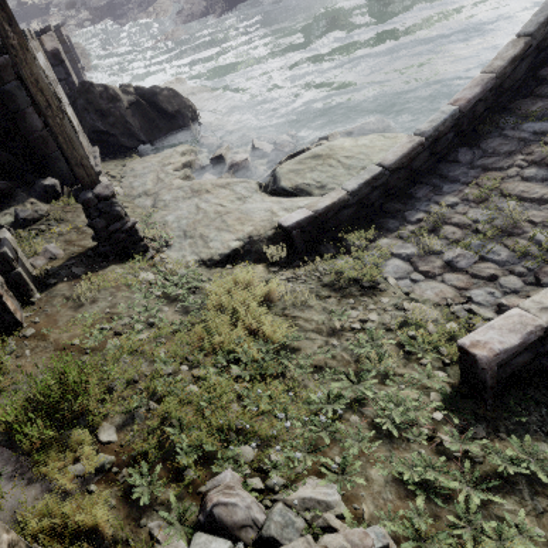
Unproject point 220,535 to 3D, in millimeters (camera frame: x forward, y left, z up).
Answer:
(3223, 409, -1970)

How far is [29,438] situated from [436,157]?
7.40 metres

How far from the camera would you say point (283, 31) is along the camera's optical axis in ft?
99.1

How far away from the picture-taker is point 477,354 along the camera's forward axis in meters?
4.47

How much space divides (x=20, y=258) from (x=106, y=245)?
1.34 m

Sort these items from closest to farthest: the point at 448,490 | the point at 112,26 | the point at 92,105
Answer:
1. the point at 448,490
2. the point at 92,105
3. the point at 112,26

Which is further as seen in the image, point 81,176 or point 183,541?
point 81,176

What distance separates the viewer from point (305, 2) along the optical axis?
33121 millimetres

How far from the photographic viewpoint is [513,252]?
634 cm

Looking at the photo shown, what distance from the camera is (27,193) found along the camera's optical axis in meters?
9.32

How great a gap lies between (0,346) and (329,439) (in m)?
3.98

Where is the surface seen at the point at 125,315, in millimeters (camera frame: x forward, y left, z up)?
(5844, 2017, -557)

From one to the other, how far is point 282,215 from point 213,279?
1738mm

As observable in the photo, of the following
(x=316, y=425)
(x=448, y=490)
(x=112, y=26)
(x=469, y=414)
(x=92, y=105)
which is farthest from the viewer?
(x=112, y=26)

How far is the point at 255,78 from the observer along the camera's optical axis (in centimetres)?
2253

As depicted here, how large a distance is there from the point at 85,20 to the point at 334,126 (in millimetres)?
69691

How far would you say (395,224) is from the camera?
7739mm

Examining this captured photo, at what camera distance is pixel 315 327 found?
5.80 m

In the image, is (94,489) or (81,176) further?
(81,176)

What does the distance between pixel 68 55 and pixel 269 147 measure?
740 inches

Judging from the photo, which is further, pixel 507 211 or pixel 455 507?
pixel 507 211

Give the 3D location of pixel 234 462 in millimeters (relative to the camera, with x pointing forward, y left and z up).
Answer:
(3871, 362, -1671)

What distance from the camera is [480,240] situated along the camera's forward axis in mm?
6702
